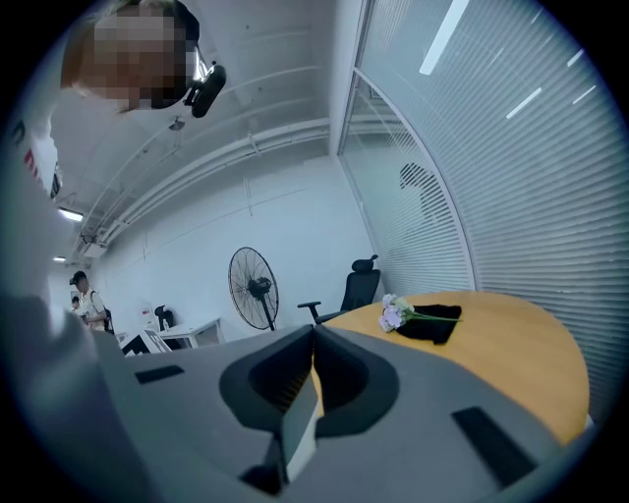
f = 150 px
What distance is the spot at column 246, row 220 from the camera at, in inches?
76.4 in
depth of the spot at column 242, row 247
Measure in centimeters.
189.2 cm
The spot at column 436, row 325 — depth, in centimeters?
38.1 cm
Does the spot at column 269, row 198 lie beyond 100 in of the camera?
no
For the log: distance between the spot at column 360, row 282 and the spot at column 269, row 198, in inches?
63.8 in
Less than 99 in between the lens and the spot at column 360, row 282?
yes
